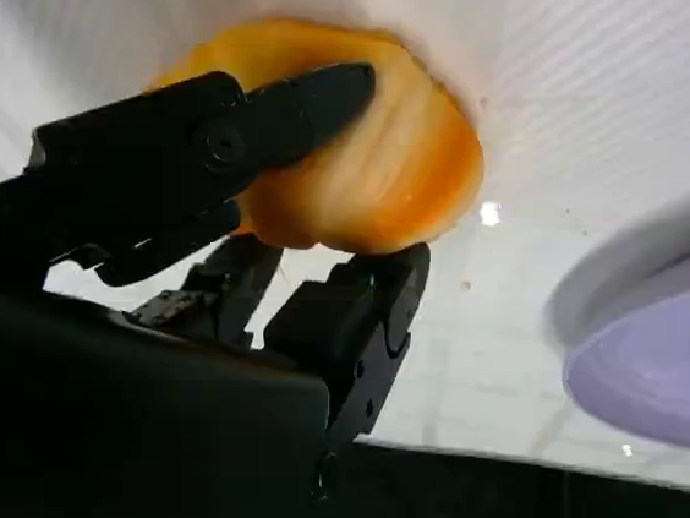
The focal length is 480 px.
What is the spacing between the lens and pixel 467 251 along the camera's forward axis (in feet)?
0.605

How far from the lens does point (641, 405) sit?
239mm

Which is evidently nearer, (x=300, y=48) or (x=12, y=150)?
(x=300, y=48)

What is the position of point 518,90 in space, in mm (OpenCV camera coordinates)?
(44, -43, 123)

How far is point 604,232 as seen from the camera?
15.9cm

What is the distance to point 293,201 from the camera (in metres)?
0.107

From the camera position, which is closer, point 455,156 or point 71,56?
point 455,156

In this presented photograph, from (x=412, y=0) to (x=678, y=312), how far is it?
0.511 feet

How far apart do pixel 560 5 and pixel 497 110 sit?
0.030m

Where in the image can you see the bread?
(374, 165)

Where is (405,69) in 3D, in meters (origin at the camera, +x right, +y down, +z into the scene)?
(0.014, -0.043, 0.109)

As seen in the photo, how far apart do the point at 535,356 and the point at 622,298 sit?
3.47 inches

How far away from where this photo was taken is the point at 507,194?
6.08 inches

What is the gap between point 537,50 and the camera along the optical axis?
113 mm

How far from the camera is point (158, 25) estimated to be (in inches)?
5.10

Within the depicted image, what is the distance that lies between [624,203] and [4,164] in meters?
0.237

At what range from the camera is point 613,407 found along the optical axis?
233 millimetres

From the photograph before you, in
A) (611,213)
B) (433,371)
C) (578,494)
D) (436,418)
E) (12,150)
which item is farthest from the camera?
(578,494)
